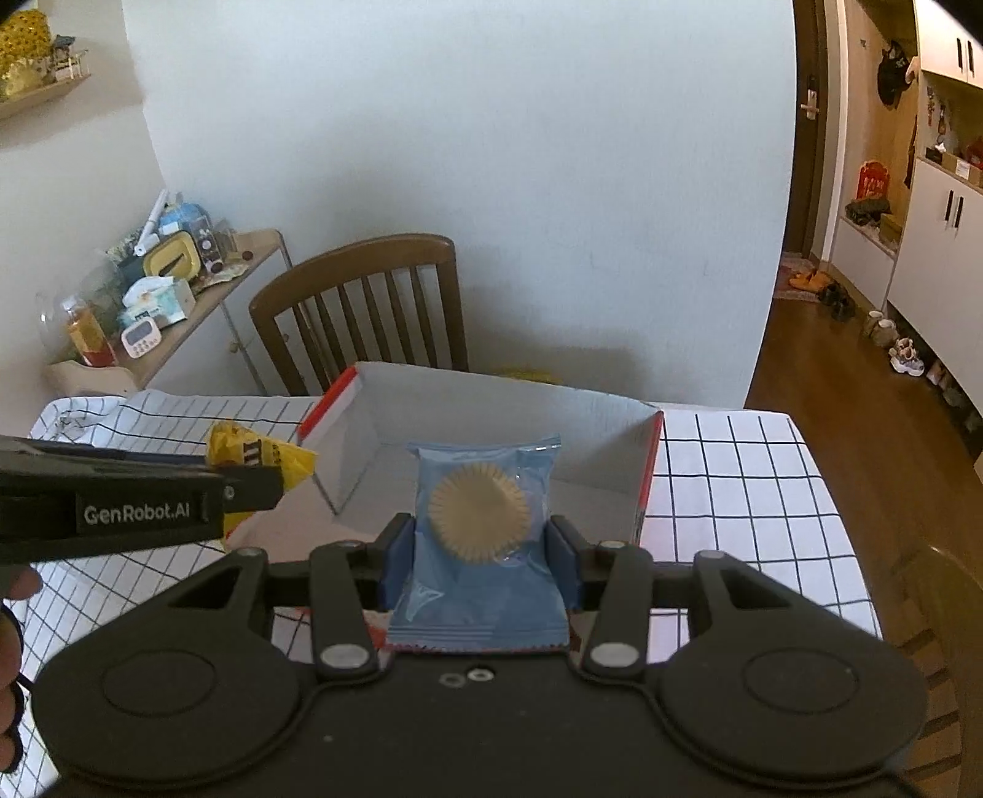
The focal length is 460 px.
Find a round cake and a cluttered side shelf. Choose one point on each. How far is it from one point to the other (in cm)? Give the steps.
Round cake: pixel (483, 534), depth ~ 12.7 cm
Cluttered side shelf: pixel (160, 295), depth ~ 71.9 cm
Gap in the image plane ~ 69.6 cm
Depth gap = 71.9 - 12.7 = 59.2 cm
Total distance = sqrt(gap in the image plane**2 + depth gap**2) = sqrt(69.6**2 + 59.2**2) = 91.4 cm
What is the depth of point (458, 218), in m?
0.991
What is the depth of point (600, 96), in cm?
74.5
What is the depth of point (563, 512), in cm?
39.0
